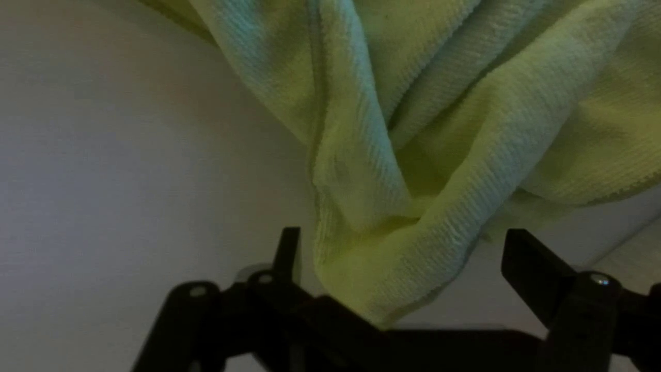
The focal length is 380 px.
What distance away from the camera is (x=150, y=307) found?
9.04 inches

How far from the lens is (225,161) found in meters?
0.19

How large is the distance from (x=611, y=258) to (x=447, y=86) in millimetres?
156

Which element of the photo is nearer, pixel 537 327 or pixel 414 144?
pixel 414 144

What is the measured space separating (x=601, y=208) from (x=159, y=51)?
23.8 centimetres

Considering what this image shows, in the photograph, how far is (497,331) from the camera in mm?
95

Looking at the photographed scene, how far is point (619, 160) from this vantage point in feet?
0.52

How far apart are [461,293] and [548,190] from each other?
0.09m

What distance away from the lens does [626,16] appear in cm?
12.6

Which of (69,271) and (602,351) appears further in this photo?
(69,271)

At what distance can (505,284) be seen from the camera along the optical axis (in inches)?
8.82

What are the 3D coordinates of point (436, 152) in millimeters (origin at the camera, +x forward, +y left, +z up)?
(154, -42, 15)

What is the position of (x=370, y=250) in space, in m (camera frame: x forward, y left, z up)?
(0.172, -0.017, -0.028)

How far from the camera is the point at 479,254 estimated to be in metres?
0.22

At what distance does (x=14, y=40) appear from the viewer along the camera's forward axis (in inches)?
6.62

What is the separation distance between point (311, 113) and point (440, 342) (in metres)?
0.10
